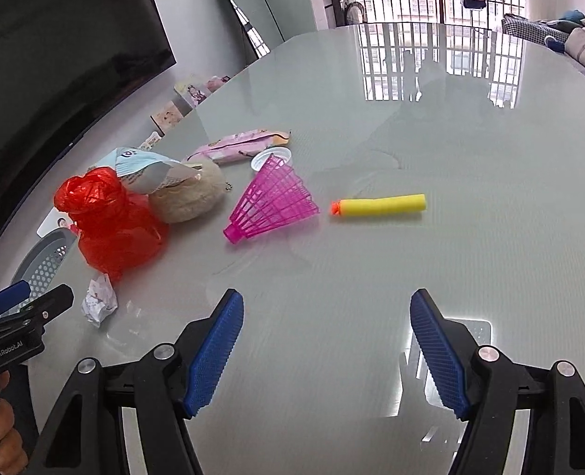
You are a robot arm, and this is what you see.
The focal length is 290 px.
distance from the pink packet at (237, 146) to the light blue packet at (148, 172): 12.6 centimeters
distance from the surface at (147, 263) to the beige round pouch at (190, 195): 7.7 centimeters
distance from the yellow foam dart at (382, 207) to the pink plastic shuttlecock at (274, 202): 7.7 centimeters
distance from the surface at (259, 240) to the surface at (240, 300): 10.8 centimeters
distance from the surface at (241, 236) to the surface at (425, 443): 18.2 centimeters
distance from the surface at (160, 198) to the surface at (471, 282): 24.3 centimeters
